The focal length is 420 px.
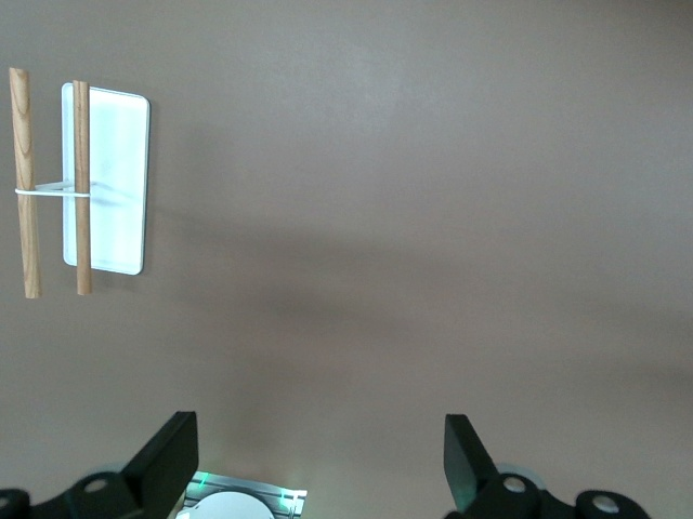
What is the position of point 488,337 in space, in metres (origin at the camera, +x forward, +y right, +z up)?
(0.626, 0.208, -0.110)

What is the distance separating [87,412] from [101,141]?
1.385 feet

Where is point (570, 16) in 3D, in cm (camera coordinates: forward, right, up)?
(51.1, 27.0, 30.4)

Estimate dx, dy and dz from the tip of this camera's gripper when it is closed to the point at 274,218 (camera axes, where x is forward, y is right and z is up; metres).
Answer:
(0.412, -0.093, 0.124)

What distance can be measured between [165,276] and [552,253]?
1.812 ft

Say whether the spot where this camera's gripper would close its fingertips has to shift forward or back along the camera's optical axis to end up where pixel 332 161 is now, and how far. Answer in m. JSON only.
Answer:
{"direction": "forward", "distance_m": 0.392}

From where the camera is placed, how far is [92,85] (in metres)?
0.528

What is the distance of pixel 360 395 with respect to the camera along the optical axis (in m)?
0.652

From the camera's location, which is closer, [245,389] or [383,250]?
[383,250]

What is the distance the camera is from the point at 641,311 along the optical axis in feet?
2.025

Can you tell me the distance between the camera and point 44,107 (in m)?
0.535

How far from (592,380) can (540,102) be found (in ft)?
1.396

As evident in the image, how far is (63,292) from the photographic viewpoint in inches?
23.73

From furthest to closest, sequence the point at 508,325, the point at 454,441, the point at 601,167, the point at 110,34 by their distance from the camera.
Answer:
the point at 508,325, the point at 601,167, the point at 110,34, the point at 454,441

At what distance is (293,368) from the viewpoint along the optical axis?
0.638m

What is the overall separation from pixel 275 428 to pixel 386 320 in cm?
25.4

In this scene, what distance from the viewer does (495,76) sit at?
529mm

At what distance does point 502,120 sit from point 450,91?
78 mm

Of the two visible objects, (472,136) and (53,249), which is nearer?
(472,136)

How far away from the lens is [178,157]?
0.553m

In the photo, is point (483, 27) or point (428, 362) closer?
point (483, 27)

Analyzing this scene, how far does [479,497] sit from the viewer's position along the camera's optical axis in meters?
0.101

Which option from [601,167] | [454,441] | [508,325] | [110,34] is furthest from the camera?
[508,325]

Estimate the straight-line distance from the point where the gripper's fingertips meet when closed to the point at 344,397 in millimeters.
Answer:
510

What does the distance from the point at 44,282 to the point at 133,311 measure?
130 mm

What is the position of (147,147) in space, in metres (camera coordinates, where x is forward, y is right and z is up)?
(0.547, -0.265, 0.153)

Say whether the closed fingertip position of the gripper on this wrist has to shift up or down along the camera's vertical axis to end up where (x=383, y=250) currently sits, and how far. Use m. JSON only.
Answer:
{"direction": "up", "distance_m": 0.082}
